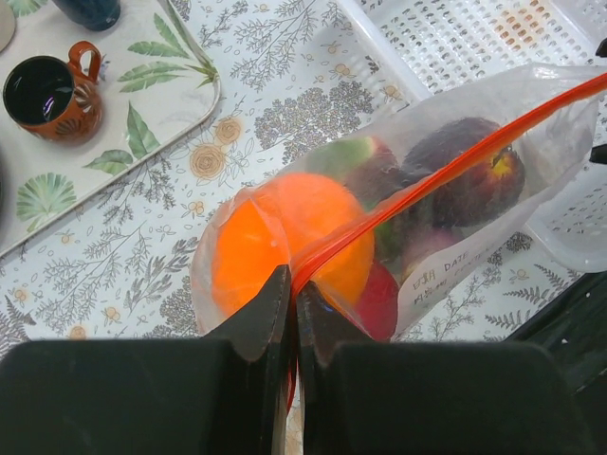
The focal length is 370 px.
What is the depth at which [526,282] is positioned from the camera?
0.365 m

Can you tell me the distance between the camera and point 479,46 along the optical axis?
397 millimetres

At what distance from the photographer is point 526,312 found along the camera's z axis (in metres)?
0.362

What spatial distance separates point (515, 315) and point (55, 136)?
0.491 m

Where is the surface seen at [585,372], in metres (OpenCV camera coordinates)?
(0.277, 0.135, 0.351)

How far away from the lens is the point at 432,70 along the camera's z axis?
398 millimetres

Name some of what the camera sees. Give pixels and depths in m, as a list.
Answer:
- small red-brown mug (47, 90): 0.381 m
- orange ball (275, 237): 0.154 m

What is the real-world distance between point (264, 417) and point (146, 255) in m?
0.373

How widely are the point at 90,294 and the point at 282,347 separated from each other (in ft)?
1.279

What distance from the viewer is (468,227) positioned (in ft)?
0.537

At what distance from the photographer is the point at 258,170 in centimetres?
40.0

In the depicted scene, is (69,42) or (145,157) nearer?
(145,157)

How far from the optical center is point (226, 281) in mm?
158

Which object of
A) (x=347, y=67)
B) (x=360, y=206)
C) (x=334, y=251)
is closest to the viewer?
(x=334, y=251)

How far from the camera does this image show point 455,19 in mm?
404

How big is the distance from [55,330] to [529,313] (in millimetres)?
490

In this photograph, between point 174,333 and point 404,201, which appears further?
point 174,333

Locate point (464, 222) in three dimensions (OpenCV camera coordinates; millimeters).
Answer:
(74, -4, 164)
